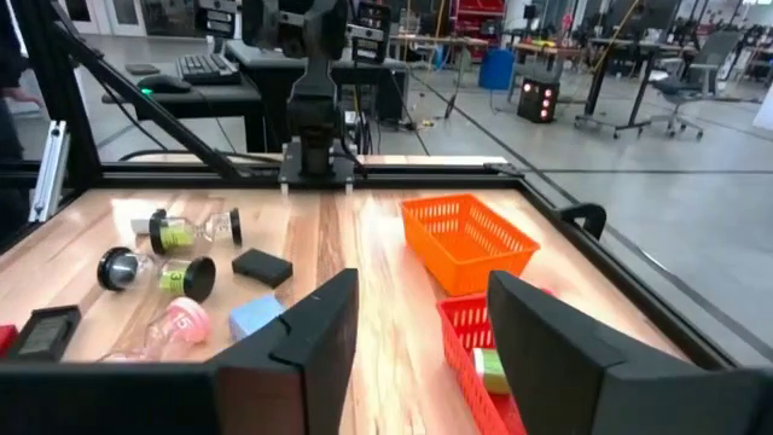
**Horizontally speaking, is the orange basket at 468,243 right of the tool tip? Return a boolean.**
true

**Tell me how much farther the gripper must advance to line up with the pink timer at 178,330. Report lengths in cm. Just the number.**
18.3

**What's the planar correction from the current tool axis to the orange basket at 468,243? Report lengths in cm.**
10.0 right and 16.7 down

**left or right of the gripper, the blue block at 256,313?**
left

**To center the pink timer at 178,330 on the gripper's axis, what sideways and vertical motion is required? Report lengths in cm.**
19.0 left and 15.2 down

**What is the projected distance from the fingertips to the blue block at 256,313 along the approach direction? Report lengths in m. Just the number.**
0.208

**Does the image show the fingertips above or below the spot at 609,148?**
below

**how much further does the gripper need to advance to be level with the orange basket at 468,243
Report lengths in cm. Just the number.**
39.9

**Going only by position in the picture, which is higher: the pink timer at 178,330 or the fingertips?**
the fingertips

